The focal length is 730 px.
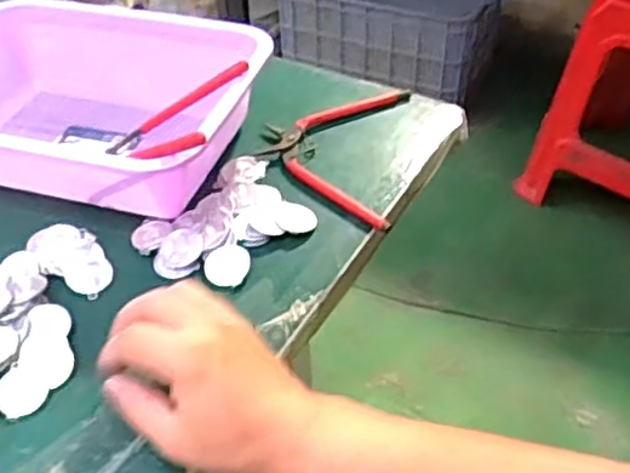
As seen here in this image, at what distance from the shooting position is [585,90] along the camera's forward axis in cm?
140.8

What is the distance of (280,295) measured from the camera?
18.64 inches

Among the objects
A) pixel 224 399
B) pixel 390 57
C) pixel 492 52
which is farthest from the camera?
pixel 492 52

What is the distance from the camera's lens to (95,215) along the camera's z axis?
1.741 feet

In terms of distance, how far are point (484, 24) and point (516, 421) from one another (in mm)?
1014

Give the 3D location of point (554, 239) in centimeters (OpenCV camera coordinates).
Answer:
(51.9, 0.6, 160.0)

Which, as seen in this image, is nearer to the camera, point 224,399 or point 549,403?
point 224,399

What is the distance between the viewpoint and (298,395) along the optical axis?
1.225 ft

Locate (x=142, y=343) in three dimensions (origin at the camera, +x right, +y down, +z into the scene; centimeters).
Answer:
(-8.8, 5.5, 37.4)

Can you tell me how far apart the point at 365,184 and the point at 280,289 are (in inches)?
4.73

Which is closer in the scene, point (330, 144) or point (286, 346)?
point (286, 346)

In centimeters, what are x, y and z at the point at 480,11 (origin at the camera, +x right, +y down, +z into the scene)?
(39.5, -53.8, 174.8)

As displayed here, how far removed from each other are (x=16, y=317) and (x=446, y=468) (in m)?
0.275

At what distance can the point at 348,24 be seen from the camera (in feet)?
5.870

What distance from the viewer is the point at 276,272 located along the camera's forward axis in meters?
0.488

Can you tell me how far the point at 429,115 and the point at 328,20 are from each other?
128.0cm

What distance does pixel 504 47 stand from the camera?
1.956 m

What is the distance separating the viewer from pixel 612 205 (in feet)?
4.967

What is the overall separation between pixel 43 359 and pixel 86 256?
84 millimetres

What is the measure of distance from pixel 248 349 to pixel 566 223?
133.9 centimetres

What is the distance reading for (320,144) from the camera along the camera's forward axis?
58.4 cm

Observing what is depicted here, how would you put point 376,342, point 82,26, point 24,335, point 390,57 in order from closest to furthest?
1. point 24,335
2. point 82,26
3. point 376,342
4. point 390,57

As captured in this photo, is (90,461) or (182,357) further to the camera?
(90,461)
